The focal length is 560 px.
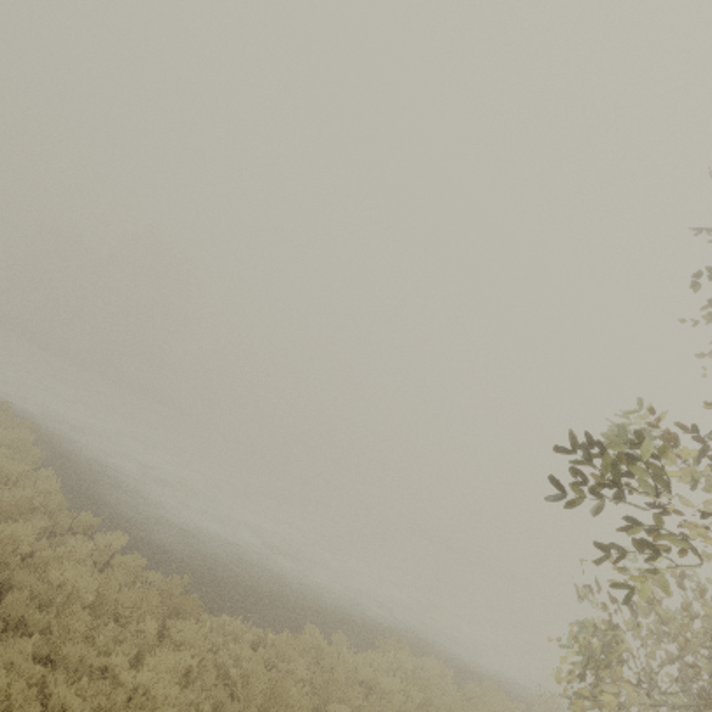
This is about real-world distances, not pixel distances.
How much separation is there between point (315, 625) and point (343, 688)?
4.26 m

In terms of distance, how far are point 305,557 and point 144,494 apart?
628cm

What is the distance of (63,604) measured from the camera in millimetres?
7051

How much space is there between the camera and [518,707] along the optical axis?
12758mm

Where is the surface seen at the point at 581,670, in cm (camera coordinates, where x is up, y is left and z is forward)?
(-409, -290, 693)

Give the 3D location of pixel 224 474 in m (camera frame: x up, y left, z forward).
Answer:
(-6.85, 7.49, 30.74)

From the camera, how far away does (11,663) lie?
5.40 meters

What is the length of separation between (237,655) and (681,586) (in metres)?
6.10

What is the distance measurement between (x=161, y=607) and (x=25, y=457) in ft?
22.0

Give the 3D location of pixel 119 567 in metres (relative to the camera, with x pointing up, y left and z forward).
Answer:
(-3.60, 4.01, 8.89)

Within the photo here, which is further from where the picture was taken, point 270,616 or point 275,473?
point 275,473

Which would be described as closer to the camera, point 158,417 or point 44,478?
point 44,478

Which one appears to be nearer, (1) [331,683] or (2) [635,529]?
(2) [635,529]

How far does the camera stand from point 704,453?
15.0 feet

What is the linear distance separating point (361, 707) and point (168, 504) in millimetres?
10291

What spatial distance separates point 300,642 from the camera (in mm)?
9209

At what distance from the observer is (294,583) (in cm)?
1486

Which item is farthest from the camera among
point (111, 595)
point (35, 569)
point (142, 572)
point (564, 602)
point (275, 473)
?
point (564, 602)

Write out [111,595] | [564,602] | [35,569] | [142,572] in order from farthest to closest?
[564,602], [142,572], [35,569], [111,595]

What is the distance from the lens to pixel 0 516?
350 inches
